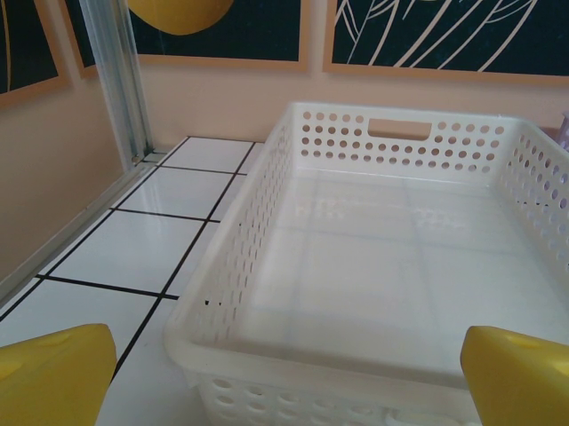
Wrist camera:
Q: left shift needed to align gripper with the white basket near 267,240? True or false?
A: true
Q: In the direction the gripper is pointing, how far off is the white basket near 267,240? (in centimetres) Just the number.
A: 19.4
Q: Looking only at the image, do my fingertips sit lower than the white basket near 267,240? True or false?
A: true
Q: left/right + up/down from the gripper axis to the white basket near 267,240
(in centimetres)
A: left by 1.6, down by 8.2
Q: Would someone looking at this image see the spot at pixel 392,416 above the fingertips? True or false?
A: false
